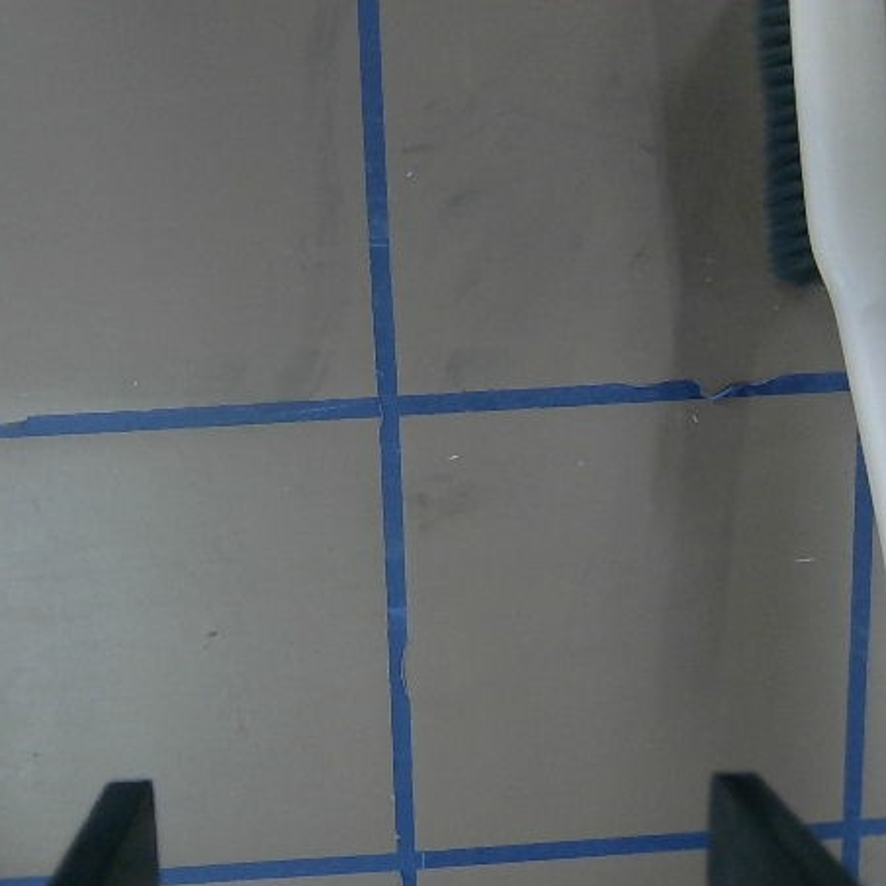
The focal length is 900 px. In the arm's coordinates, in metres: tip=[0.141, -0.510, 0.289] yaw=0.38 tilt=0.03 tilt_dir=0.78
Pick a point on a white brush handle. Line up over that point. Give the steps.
White brush handle: at (840, 40)
Going straight down, the gripper lands at: (371, 538)
Offset right in the image ≈ 0.194 m
Offset up in the image ≈ 0.216 m
Image right, in the arm's axes = (cos(yaw), sin(yaw)) = (cos(0.38), sin(0.38)) = (0.929, 0.371)
Image up, in the arm's axes = (-sin(yaw), cos(yaw)) = (-0.371, 0.929)
Move = offset right * image right + offset up * image up = 0.194 * (0.929, 0.371) + 0.216 * (-0.371, 0.929) = (0.100, 0.273) m
Target = tip + move = (0.141, -0.510) + (0.100, 0.273) = (0.241, -0.237) m
Distance to move = sqrt(0.100^2 + 0.273^2) = 0.291 m
Lined up to begin with (within 0.02 m)? 0.291 >= 0.02, so no
